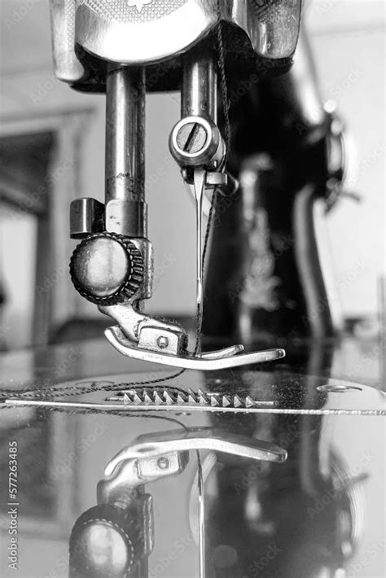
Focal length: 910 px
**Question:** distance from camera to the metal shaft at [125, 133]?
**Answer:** approx. 16.9 cm

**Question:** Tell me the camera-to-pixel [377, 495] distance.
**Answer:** approx. 11.7 cm

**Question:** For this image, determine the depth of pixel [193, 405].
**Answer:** approx. 15.9 cm

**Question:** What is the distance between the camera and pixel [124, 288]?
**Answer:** approx. 15.9 cm

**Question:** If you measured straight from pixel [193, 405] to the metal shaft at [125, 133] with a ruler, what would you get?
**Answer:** approx. 5.2 cm

